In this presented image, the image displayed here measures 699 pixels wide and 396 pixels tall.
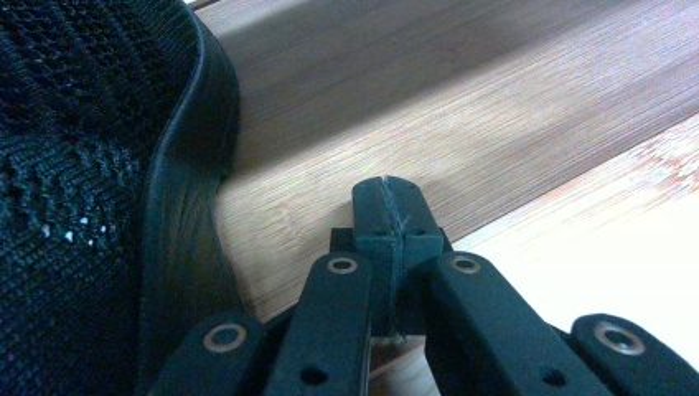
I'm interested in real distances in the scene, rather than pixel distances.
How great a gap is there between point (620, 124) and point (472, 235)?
0.219ft

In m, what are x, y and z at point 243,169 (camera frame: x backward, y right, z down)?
(-0.139, -0.041, -0.011)

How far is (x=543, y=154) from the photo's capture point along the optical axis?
0.120 metres

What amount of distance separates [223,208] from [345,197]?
45 millimetres

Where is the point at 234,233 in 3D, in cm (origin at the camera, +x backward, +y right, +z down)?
(-12.5, -4.0, 1.2)

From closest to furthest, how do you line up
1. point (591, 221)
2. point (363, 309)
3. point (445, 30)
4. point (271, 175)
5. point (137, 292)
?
point (363, 309) < point (137, 292) < point (591, 221) < point (271, 175) < point (445, 30)

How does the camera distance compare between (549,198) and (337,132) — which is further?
(337,132)

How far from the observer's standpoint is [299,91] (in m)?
0.155

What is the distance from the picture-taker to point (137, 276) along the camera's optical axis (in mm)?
85

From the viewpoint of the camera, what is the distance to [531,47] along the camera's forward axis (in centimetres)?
14.5

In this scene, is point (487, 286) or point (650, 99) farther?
point (650, 99)

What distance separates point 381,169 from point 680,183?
91mm

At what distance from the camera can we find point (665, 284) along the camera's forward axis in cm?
9.6

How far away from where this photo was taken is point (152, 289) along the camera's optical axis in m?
0.086

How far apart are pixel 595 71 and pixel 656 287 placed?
0.268ft

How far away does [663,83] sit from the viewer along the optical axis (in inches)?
4.98

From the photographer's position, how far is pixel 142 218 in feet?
0.291

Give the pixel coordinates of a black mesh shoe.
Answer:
(83, 205)
